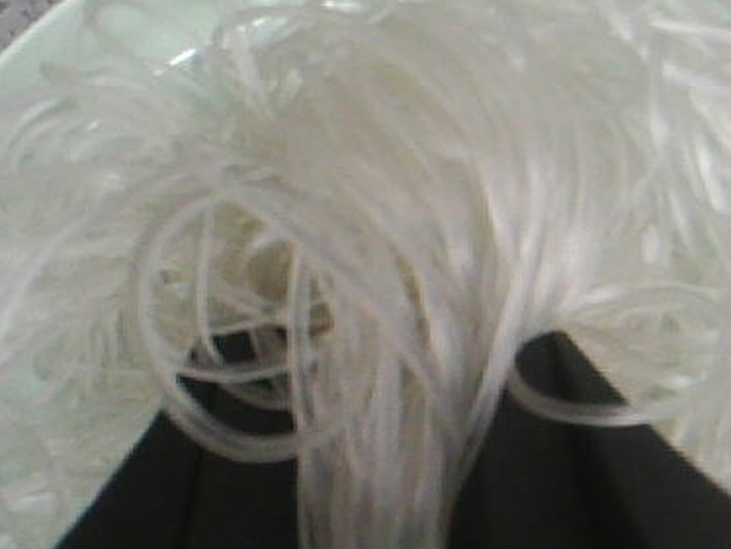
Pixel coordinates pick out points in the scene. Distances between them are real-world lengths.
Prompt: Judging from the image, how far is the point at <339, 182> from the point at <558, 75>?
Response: about 38 mm

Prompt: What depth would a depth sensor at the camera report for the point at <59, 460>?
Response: about 144 mm

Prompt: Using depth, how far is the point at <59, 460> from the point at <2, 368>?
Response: about 16 mm

